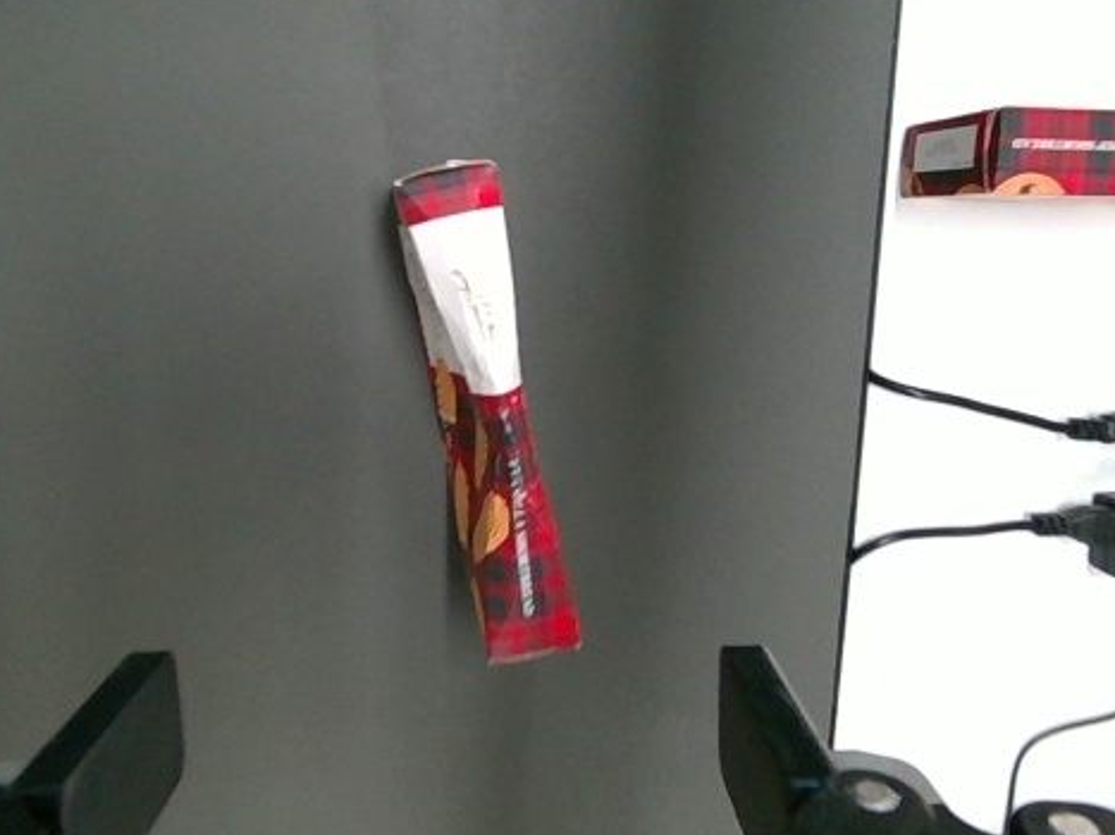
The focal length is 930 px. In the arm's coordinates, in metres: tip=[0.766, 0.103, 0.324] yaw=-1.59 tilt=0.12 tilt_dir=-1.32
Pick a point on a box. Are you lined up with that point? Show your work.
Box: pixel (485, 416)
Where the gripper would land: (414, 379)
Gap right in the image: about 0.027 m
Gap up in the image: about 0.001 m
Image right, in the arm's axes = (cos(yaw), sin(yaw)) = (cos(-1.59), sin(-1.59)) = (-0.019, -1.000)
Image up, in the arm's axes = (-sin(yaw), cos(yaw)) = (1.000, -0.019)
Move = gap right * image right + gap up * image up = 0.027 * (-0.019, -1.000) + 0.001 * (1.000, -0.019) = (0.000, -0.027) m
Goal = tip + move = (0.766, 0.103) + (0.000, -0.027) = (0.766, 0.076) m
Length of the move = sqrt(0.000^2 + (-0.027)^2) = 0.027 m
Lined up (within 0.02 m)? 0.027 >= 0.02, so no
